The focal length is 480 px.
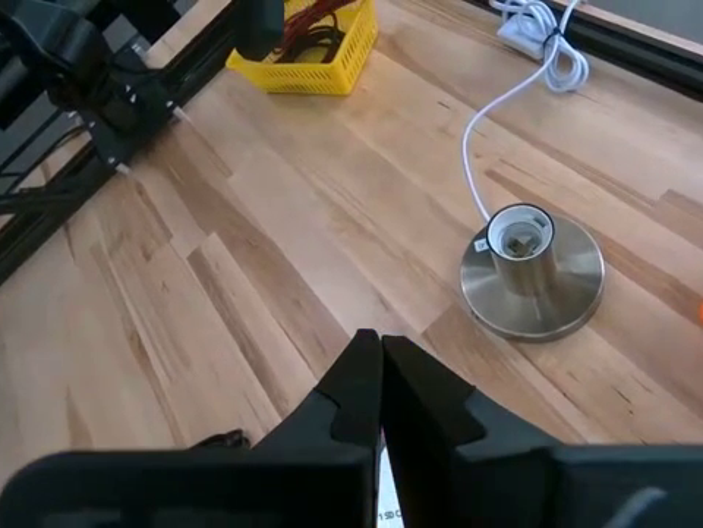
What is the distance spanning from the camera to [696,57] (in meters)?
0.370

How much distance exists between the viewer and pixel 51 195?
2.115 feet

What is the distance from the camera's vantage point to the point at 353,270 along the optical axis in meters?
0.431

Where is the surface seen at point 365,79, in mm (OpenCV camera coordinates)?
(15, -204, 530)

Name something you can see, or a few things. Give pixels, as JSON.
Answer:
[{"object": "thin white cord", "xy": [467, 141]}]

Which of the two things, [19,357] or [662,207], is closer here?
[662,207]

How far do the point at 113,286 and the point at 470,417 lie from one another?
1.909ft

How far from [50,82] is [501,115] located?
49.3cm

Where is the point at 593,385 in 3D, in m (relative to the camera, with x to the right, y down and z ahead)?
(0.159, 0.080, 0.315)

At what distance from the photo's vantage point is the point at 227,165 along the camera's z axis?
0.569 meters

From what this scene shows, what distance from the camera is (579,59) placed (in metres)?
0.402

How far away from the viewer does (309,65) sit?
505 millimetres

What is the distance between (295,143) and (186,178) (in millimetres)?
156

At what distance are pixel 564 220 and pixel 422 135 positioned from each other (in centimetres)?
17.1

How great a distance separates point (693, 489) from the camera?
37 mm

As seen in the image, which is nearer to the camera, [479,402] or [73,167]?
[479,402]

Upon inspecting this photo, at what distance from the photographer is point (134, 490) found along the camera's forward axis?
0.114 ft

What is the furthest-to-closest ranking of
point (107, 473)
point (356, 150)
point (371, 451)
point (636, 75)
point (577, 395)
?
point (356, 150) → point (636, 75) → point (577, 395) → point (371, 451) → point (107, 473)
